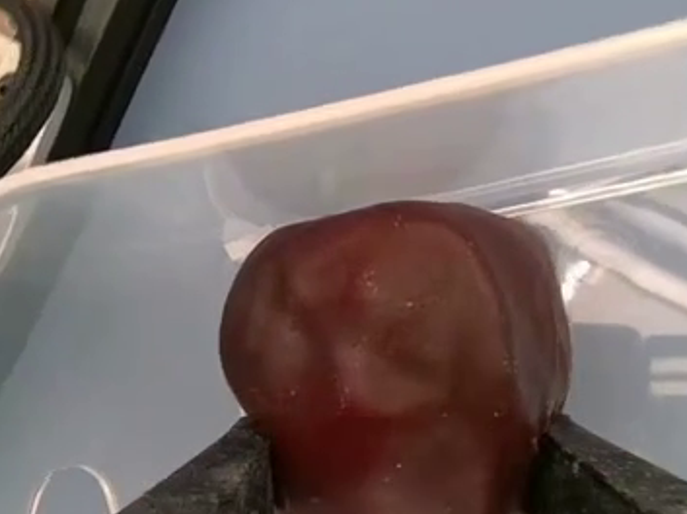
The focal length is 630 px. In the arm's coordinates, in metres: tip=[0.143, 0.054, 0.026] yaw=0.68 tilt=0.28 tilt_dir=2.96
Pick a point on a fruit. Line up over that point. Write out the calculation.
Fruit: at (396, 402)
Where the gripper would land: (402, 446)
Gap right in the picture ≈ 0.001 m
Gap up in the picture ≈ 0.013 m
Picture right, in the arm's axes = (cos(yaw), sin(yaw)) = (cos(0.68), sin(0.68)) = (0.778, 0.629)
Picture up, in the arm's axes = (-sin(yaw), cos(yaw)) = (-0.629, 0.778)
Move = gap right × picture right + gap up × picture up = 0.001 × (0.778, 0.629) + 0.013 × (-0.629, 0.778) = (-0.007, 0.011) m
New position = tip + move = (0.143, 0.054) + (-0.007, 0.011) = (0.136, 0.065) m
Length of the move = √((-0.007)² + 0.011²) = 0.013 m
Lined up before the move (within 0.02 m)? 0.013 < 0.02, so yes
